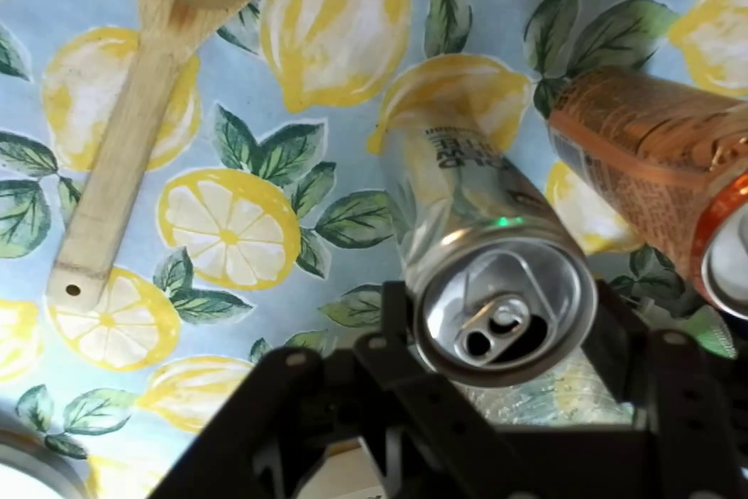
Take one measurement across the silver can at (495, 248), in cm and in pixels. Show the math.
True size ≈ 5.0 cm
Edges: (403, 265), (570, 235)
Size in pixels = √((570 − 403)² + (265 − 235)²) = 170 px
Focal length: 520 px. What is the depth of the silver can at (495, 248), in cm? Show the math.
Distance = focal length × true size ÷ size in pixels = 520 × 5.0 ÷ 170 = 15.3 cm
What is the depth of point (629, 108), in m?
0.211
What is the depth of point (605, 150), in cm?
21.7
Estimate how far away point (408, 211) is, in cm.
19.4
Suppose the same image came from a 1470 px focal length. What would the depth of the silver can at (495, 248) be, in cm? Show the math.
Distance = focal length × true size ÷ size in pixels = 1470 × 5.0 ÷ 170 = 43.2 cm
